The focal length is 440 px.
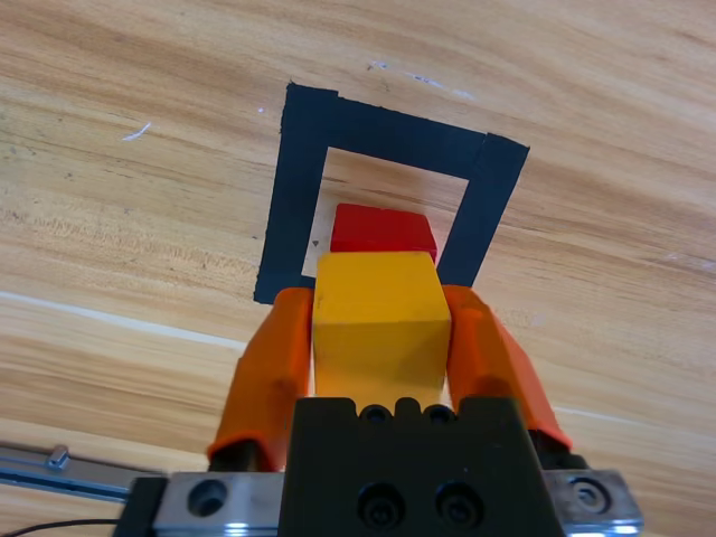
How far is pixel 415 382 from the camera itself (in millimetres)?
135

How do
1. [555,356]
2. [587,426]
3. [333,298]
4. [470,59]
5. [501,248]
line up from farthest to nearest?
[587,426]
[555,356]
[501,248]
[470,59]
[333,298]

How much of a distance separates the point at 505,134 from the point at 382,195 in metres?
0.057

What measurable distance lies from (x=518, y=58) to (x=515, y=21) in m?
0.013

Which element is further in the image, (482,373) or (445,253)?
(445,253)

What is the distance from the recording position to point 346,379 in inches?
5.29

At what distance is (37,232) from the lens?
0.668 feet

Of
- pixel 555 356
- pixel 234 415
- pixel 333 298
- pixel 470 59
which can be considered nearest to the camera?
pixel 234 415

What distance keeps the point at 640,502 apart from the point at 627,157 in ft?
0.777

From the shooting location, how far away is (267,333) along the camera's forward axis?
0.118 meters

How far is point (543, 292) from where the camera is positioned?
21.5 centimetres

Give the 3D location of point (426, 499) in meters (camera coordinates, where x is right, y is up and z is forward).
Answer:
(0.010, -0.033, 0.065)

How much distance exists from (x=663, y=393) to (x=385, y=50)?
0.234m

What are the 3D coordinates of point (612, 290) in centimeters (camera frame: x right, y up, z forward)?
(12.5, -0.6, 21.4)

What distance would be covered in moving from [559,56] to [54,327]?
0.883 ft

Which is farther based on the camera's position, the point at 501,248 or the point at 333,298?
the point at 501,248

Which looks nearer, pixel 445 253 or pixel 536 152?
pixel 536 152

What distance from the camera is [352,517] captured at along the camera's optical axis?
0.063 metres

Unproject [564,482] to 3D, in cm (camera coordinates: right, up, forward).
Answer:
(3.7, -3.6, 7.7)

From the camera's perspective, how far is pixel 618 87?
0.172 m

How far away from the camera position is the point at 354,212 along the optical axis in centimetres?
18.7

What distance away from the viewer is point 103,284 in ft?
0.709

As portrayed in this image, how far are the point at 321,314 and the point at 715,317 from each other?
0.214 metres
